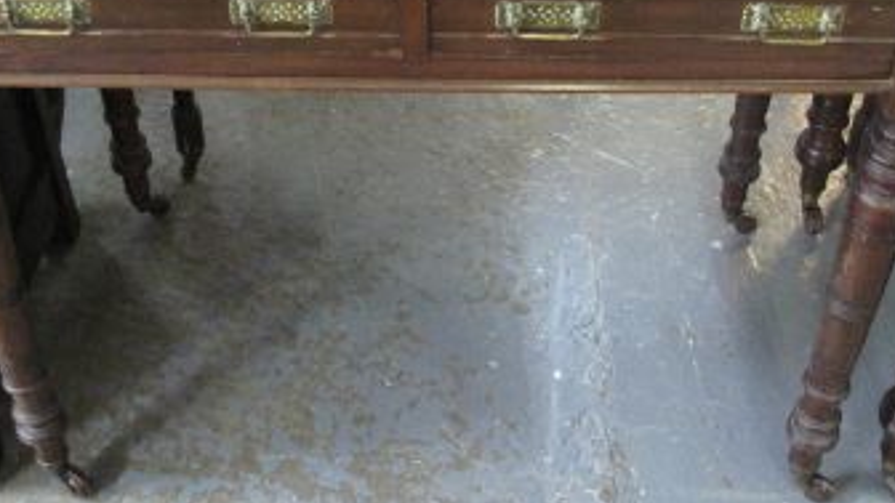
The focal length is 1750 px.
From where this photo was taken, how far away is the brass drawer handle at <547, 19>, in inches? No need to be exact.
It's roughly 62 in from the lens.

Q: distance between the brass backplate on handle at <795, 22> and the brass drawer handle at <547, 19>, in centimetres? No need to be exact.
22 cm or so.

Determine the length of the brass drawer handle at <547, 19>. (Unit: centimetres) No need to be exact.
Around 9 cm, longest side.

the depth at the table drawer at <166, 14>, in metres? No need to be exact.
1.58 m, roughly.

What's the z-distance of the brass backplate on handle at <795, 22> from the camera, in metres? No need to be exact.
The brass backplate on handle at <795, 22> sits about 1.56 m away.

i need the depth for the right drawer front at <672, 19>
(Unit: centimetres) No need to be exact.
Roughly 157 cm.

